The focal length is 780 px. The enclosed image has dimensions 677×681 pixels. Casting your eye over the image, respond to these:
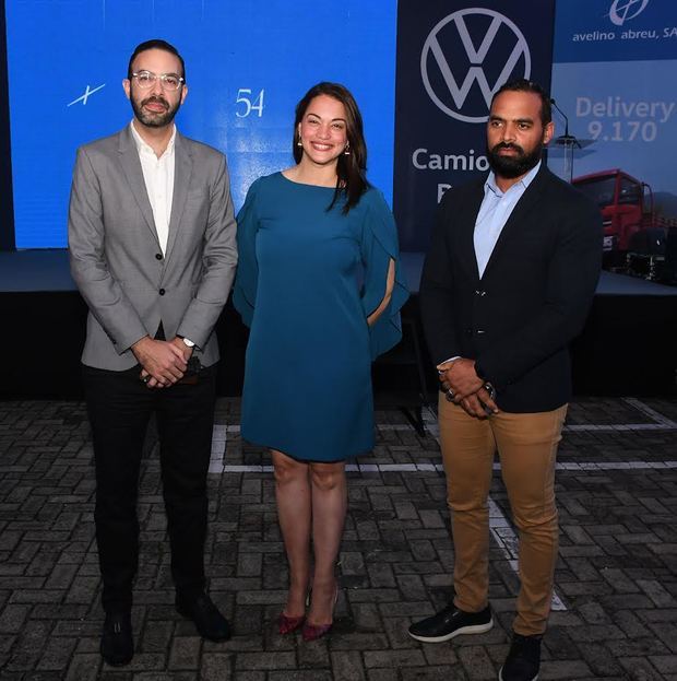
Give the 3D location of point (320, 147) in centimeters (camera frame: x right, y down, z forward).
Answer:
(-6, -68, 274)

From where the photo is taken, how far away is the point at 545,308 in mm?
2596

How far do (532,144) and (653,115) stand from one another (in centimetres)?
917

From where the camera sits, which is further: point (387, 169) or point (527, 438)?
point (387, 169)

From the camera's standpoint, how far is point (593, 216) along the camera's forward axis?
260cm

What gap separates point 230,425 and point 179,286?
3406 mm

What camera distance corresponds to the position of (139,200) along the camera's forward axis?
270cm

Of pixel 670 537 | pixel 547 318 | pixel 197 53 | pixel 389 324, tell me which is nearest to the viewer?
pixel 547 318

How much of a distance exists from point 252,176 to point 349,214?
25.2 ft

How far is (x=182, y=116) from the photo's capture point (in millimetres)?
9883

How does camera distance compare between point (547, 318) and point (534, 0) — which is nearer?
point (547, 318)

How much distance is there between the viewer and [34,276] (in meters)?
7.44

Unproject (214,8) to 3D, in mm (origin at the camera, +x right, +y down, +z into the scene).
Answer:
(-1519, -4068, 9594)

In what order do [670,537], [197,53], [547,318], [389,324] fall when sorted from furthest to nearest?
[197,53]
[670,537]
[389,324]
[547,318]

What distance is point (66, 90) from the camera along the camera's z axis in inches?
376

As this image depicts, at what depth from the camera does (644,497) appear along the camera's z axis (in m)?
4.75

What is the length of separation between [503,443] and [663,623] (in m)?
1.24

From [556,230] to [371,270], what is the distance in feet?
2.29

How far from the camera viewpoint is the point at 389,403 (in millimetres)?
5863

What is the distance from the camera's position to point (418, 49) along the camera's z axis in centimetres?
1048

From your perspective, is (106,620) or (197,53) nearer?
(106,620)

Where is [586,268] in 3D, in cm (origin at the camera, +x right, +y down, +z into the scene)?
(82, -24, 258)

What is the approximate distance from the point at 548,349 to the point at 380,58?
8.27m
